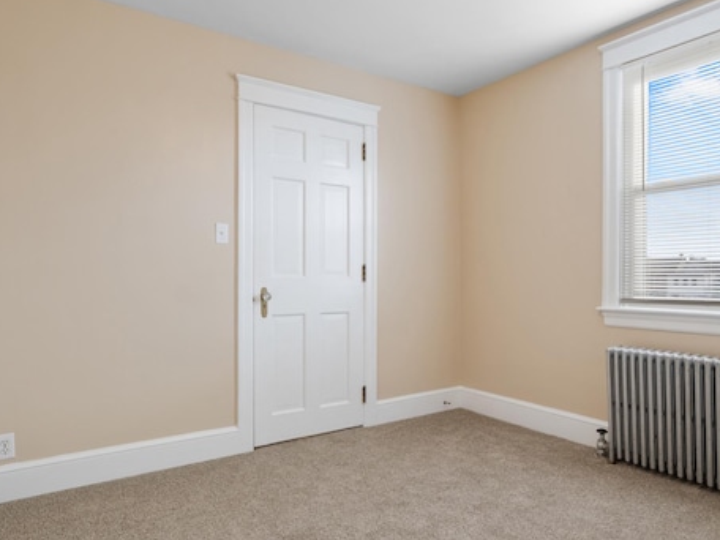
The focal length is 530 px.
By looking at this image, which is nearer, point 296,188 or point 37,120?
point 37,120

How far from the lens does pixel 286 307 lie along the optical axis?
11.8 ft

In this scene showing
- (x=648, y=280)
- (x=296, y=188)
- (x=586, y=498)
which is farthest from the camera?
(x=296, y=188)

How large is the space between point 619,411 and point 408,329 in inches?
66.6

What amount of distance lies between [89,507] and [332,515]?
3.88ft

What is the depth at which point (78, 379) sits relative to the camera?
2.91m

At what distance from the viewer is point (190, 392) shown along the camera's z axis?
3.24 m

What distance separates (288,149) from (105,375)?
5.88ft

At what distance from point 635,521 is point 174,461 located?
2.49 meters

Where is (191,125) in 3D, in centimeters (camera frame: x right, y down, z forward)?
(-101, -87, 328)

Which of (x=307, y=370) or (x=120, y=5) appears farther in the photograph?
(x=307, y=370)

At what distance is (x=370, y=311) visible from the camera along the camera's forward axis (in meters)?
3.97

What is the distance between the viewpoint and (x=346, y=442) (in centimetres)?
352

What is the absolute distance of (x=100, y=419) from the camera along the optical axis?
296 cm

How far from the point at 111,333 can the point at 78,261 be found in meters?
0.43

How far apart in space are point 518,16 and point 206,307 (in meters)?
2.54

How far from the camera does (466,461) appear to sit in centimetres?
310

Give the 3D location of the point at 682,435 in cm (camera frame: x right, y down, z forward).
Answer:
(172, 88, 267)

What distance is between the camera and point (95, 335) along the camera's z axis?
9.73ft

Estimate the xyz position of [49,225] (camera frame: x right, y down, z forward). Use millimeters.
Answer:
(-1610, -231, 2858)

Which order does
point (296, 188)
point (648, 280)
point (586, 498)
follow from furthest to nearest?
point (296, 188)
point (648, 280)
point (586, 498)

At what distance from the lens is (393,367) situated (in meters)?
4.09

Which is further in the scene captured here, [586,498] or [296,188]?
[296,188]
